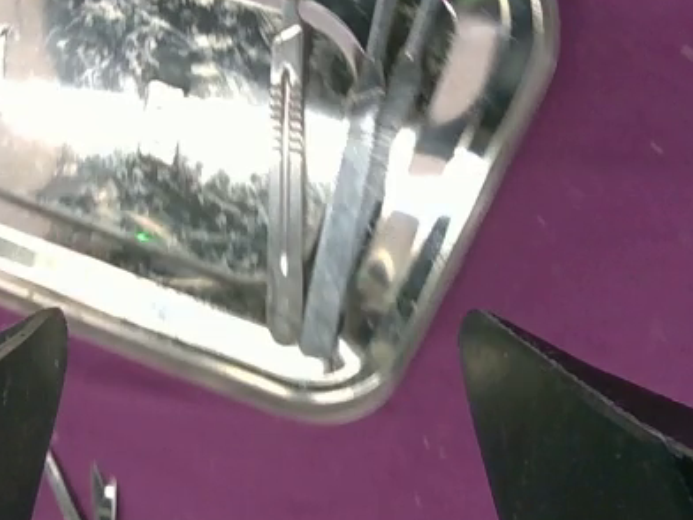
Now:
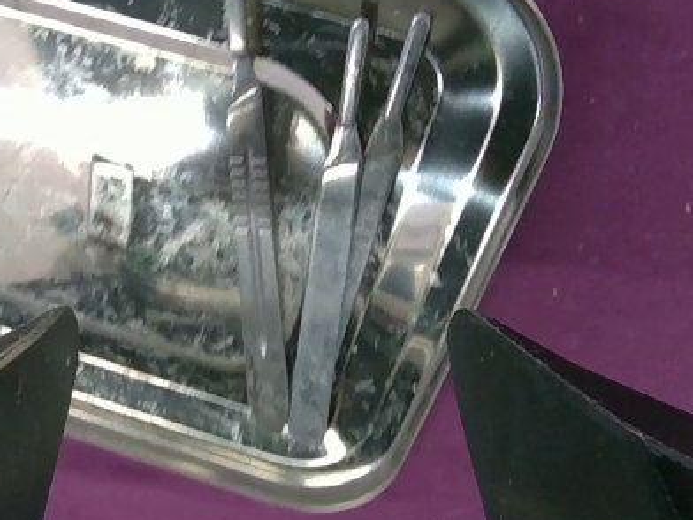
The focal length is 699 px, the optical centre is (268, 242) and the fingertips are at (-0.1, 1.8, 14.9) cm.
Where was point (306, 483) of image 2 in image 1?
[312, 397]
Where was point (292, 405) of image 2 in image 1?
[305, 322]
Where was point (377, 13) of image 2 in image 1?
out of view
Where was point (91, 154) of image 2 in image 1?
[149, 80]
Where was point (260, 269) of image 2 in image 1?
[288, 193]
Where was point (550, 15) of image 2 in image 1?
out of view
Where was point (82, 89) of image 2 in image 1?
[147, 20]
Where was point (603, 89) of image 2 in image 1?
[590, 37]
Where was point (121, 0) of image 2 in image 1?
out of view
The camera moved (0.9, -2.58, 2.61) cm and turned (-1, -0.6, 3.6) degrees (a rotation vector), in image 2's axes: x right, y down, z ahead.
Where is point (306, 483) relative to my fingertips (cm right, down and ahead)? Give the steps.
Same point in image 1: (312, 397)
Lens distortion: small
Corrected for the turn = (312, 397) rotated by (1, 0.6, -3.6) degrees = (328, 381)
Disparity in y = 381 - 483 = -102 px
Pixels from centre = 381 - 242 = 139 px
Depth = (focal length * move down - pixels from centre * move ahead) / disparity = (699 * (-2.58) - 139 * 2.61) / (-102) = (-1803.42 - 362.79) / (-102) = -2166.21 / (-102) = 21.2 cm
Right of the camera = (x - centre x) * depth / focal length = (306 - 268) * 21.2 / 699 = 1.2 cm
Down from the camera = (y - centre y) * depth / focal length = (483 - 242) * 21.2 / 699 = 7.3 cm
Offset = (right, down, depth) - fingertips = (1.2, 7.3, 21.2) - (-0.1, 1.8, 14.9) = (1.3, 5.5, 6.3) cm
Between the fingers? no
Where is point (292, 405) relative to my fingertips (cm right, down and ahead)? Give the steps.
Same point in image 1: (305, 322)
Lens distortion: small
Corrected for the turn = (305, 322) rotated by (1, 0.6, -3.6) degrees = (317, 307)
Disparity in y = 307 - 405 = -98 px
Pixels from centre = 307 - 242 = 65 px
Depth = (focal length * move down - pixels from centre * move ahead) / disparity = (699 * (-2.58) - 65 * 2.61) / (-98) = (-1803.42 - 169.65) / (-98) = -1973.07 / (-98) = 20.1 cm
Right of the camera = (x - centre x) * depth / focal length = (292 - 268) * 20.1 / 699 = 0.7 cm
Down from the camera = (y - centre y) * depth / focal length = (405 - 242) * 20.1 / 699 = 4.7 cm
Offset = (right, down, depth) - fingertips = (0.7, 4.7, 20.1) - (-0.1, 1.8, 14.9) = (0.8, 2.9, 5.2) cm
Between the fingers? no
